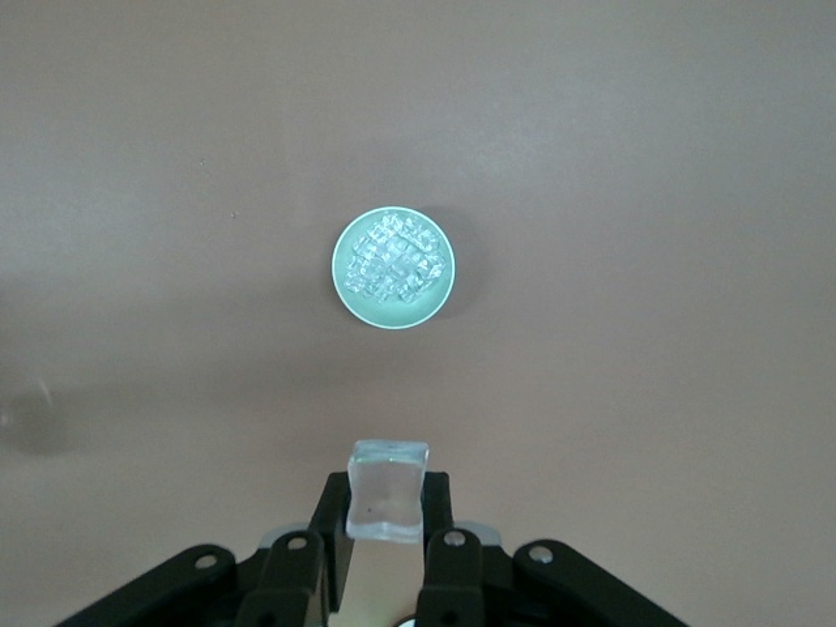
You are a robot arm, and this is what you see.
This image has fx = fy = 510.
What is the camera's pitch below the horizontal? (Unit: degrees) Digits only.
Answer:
77
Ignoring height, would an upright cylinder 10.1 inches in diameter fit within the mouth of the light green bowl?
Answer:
no
